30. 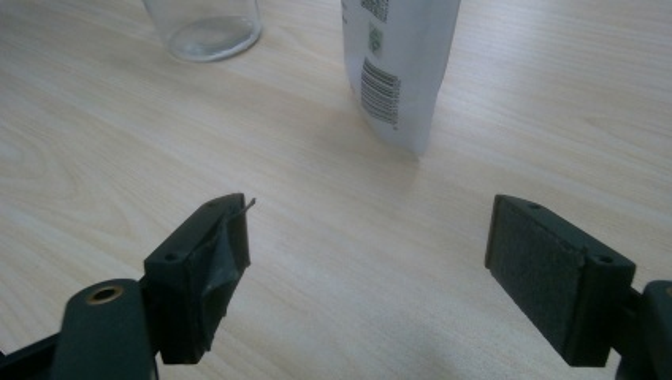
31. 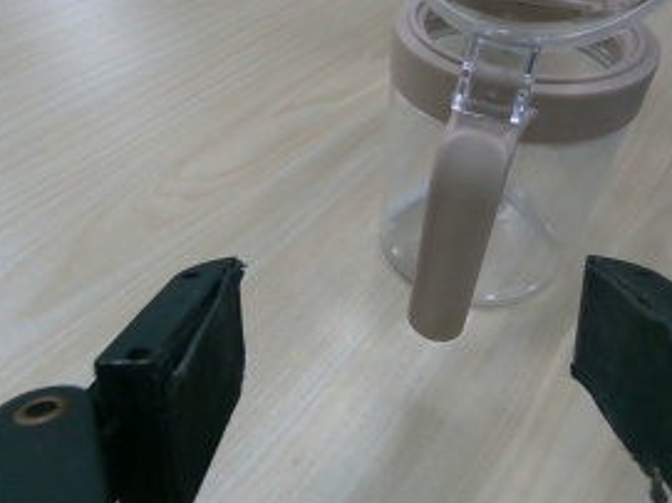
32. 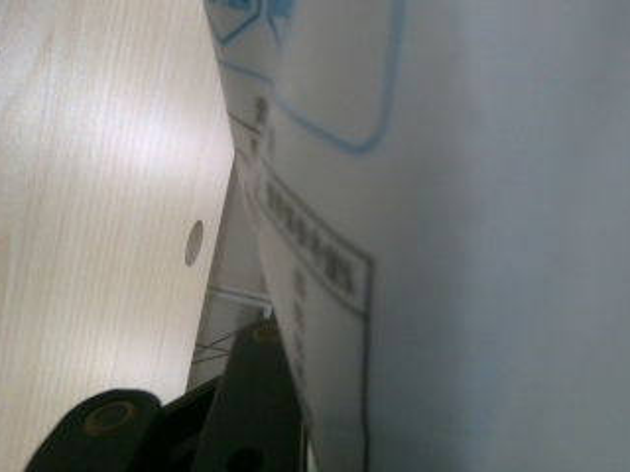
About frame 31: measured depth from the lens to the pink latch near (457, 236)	14.0 cm
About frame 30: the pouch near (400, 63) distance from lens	15.5 cm
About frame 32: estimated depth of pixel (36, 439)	25.1 cm
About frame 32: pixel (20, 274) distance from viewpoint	20.4 cm
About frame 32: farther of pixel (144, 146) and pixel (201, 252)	pixel (201, 252)
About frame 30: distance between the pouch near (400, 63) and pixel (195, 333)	13.5 cm
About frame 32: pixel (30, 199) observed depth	19.8 cm
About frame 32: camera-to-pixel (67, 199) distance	22.5 cm
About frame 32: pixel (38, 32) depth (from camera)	17.9 cm
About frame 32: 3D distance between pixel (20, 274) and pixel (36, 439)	11.0 cm
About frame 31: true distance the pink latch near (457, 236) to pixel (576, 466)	8.6 cm
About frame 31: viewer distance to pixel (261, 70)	33.3 cm
